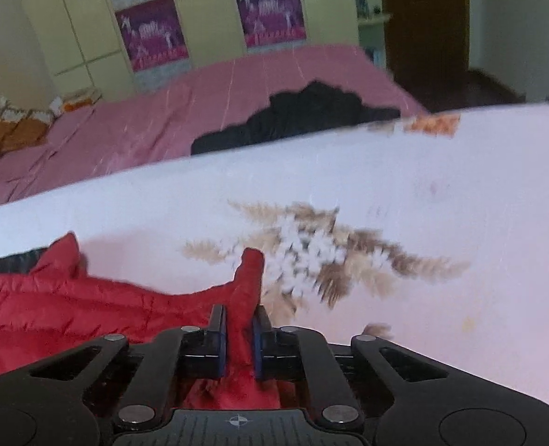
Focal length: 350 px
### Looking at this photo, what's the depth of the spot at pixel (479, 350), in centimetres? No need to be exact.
18 centimetres

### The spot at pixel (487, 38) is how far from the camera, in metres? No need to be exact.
2.23 metres

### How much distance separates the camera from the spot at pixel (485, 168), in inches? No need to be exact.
12 inches

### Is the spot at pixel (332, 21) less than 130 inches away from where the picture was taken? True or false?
true

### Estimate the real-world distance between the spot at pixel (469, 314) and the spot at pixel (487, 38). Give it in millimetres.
3109 millimetres

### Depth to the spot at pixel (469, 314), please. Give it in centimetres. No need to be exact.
20 centimetres

